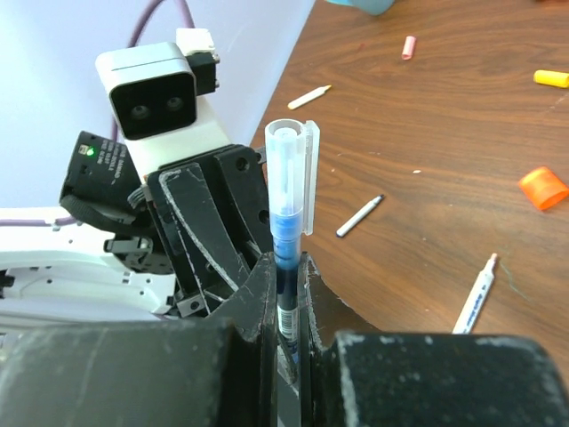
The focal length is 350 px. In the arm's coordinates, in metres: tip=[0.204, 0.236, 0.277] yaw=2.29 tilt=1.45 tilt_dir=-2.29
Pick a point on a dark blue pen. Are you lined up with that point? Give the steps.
Dark blue pen: at (286, 213)
Spot straight below the gripper: (520, 337)
Gap right in the image ≈ 0.034 m (measured in the arm's xy plane; from this camera angle, the point appears left of the landing spot)
Gap up in the image ≈ -0.003 m
Image right, in the arm's axes = (cos(yaw), sin(yaw)) = (cos(2.29), sin(2.29)) = (-0.659, 0.752)
Image up, in the arm's axes = (-sin(yaw), cos(yaw)) = (-0.752, -0.659)
Move = gap right · image right + gap up · image up = 0.034 · (-0.659, 0.752) + (-0.003) · (-0.752, -0.659) = (-0.020, 0.028) m
Target = tip + move = (0.204, 0.236) + (-0.020, 0.028) = (0.184, 0.264) m
Distance to move = √((-0.020)² + 0.028²) = 0.034 m
Lined up (within 0.02 m)? 0.034 ≥ 0.02, so no
